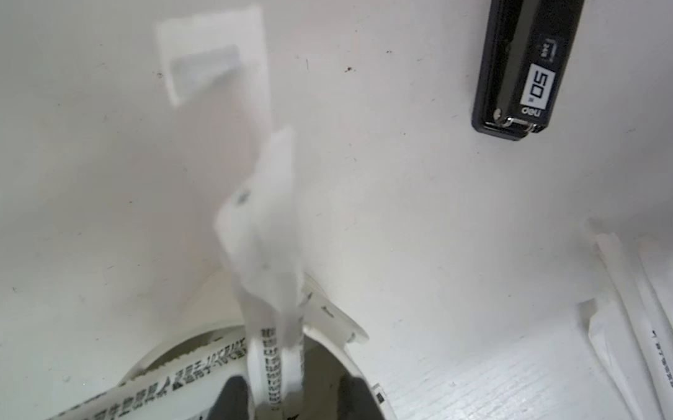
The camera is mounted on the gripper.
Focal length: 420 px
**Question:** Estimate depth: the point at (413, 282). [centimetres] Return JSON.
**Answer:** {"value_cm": 25.4}

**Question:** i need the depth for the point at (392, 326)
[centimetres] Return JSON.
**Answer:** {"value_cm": 25.3}

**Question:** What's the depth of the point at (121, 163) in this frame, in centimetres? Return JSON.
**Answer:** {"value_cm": 22.7}

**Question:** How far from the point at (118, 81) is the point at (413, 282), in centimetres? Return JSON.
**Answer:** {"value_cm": 20.2}

